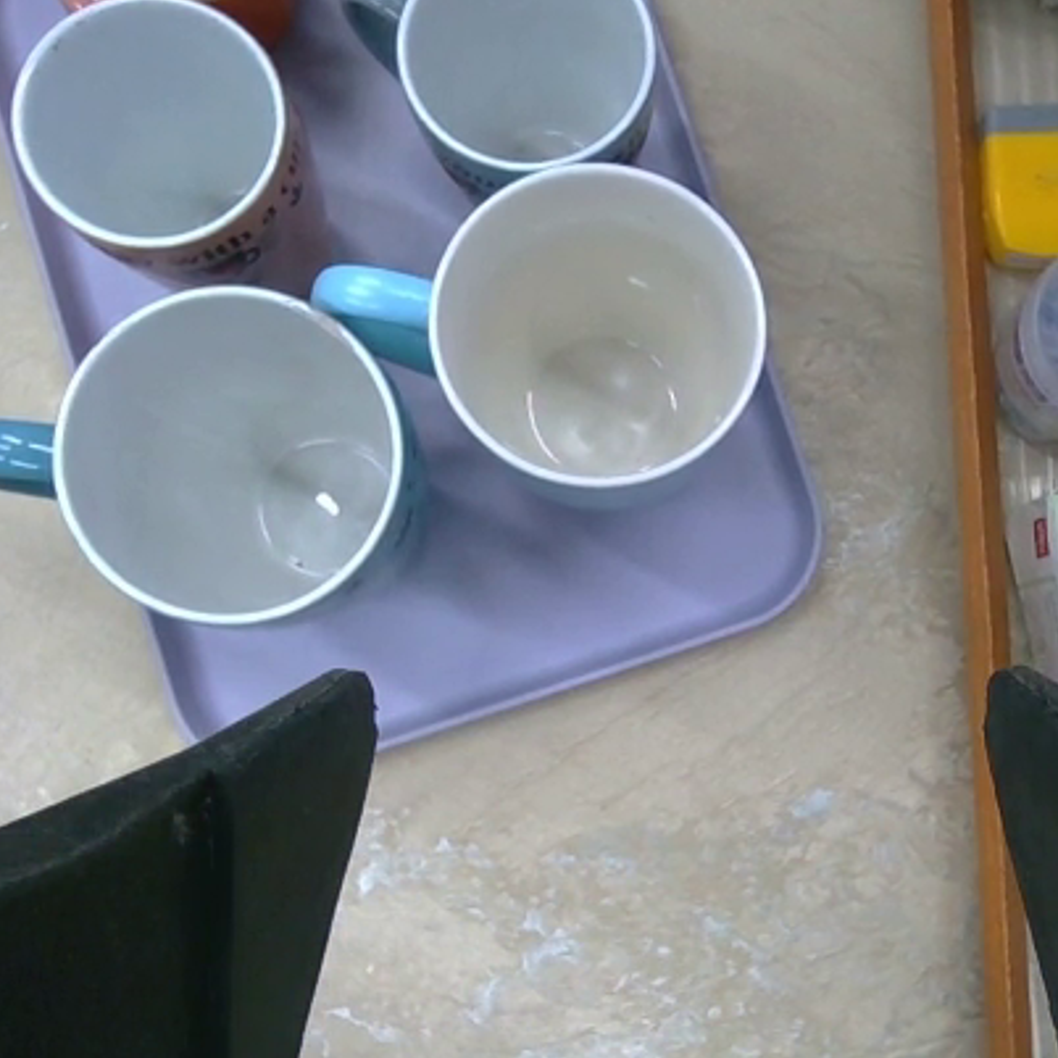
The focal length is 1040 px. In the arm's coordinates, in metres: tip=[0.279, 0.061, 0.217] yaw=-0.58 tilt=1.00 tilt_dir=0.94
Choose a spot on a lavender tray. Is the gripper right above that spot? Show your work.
Lavender tray: at (530, 601)
Spot straight below the gripper: (637, 684)
Offset right in the picture: about -0.036 m
Offset up in the picture: about 0.028 m
Picture right, in the arm's axes = (cos(yaw), sin(yaw)) = (cos(-0.58), sin(-0.58)) = (0.836, -0.548)
Picture up, in the arm's axes = (-sin(yaw), cos(yaw)) = (0.548, 0.836)
Move = offset right * picture right + offset up * picture up = -0.036 * (0.836, -0.548) + 0.028 * (0.548, 0.836) = (-0.015, 0.043) m
New position = tip + move = (0.279, 0.061) + (-0.015, 0.043) = (0.264, 0.104) m
Distance to move = sqrt((-0.015)^2 + 0.043^2) = 0.046 m
Lined up (within 0.02 m)? 0.046 >= 0.02, so no
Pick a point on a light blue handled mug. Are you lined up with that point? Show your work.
Light blue handled mug: at (232, 464)
Spot straight below the gripper: (637, 684)
Offset right in the picture: about -0.122 m
Offset up in the picture: about 0.066 m
Picture right, in the arm's axes = (cos(yaw), sin(yaw)) = (cos(-0.58), sin(-0.58)) = (0.836, -0.548)
Picture up, in the arm's axes = (-sin(yaw), cos(yaw)) = (0.548, 0.836)
Move = offset right * picture right + offset up * picture up = -0.122 * (0.836, -0.548) + 0.066 * (0.548, 0.836) = (-0.066, 0.122) m
New position = tip + move = (0.279, 0.061) + (-0.066, 0.122) = (0.213, 0.183) m
Distance to move = sqrt((-0.066)^2 + 0.122^2) = 0.139 m
Lined up (within 0.02 m)? 0.139 >= 0.02, so no
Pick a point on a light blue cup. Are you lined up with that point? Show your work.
Light blue cup: at (519, 43)
Spot straight below the gripper: (637, 684)
Offset right in the picture: about -0.037 m
Offset up in the picture: about 0.188 m
Picture right, in the arm's axes = (cos(yaw), sin(yaw)) = (cos(-0.58), sin(-0.58)) = (0.836, -0.548)
Picture up, in the arm's axes = (-sin(yaw), cos(yaw)) = (0.548, 0.836)
Move = offset right * picture right + offset up * picture up = -0.037 * (0.836, -0.548) + 0.188 * (0.548, 0.836) = (0.072, 0.177) m
New position = tip + move = (0.279, 0.061) + (0.072, 0.177) = (0.351, 0.238) m
Distance to move = sqrt(0.072^2 + 0.177^2) = 0.191 m
Lined up (within 0.02 m)? 0.191 >= 0.02, so no
